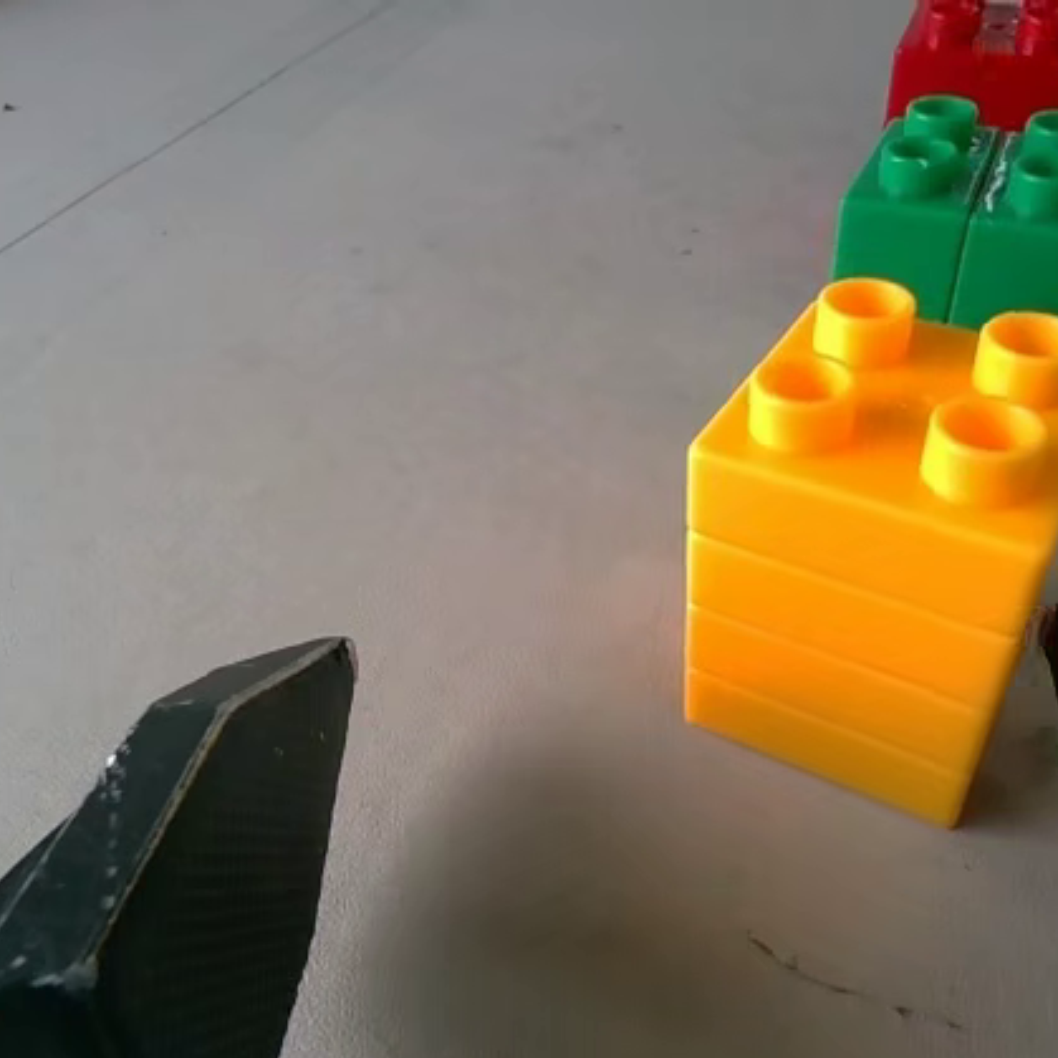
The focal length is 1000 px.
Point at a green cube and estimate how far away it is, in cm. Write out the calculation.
Pixel: (905, 208)
Opposite edges: (855, 182), (969, 216)
Span in pixels = √((969 − 855)² + (216 − 182)²) = 119 px
True span ≈ 1.7 cm
Distance = focal length × true span / span in pixels = 1000 × 1.7 / 119 = 14.3 cm
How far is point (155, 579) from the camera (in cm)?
14.0
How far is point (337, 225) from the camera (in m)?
0.221
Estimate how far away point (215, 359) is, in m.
0.182
